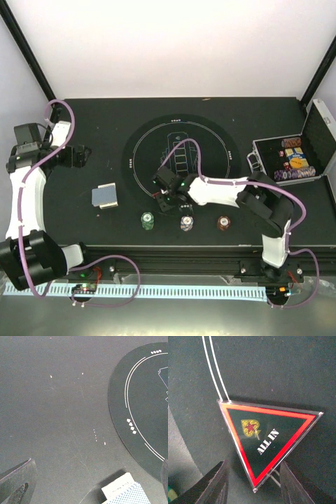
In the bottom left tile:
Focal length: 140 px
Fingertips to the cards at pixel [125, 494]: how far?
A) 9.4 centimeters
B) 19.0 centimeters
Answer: B
